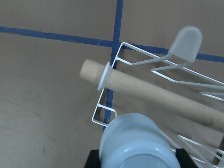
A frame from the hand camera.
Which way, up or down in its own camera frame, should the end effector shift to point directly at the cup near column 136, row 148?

up

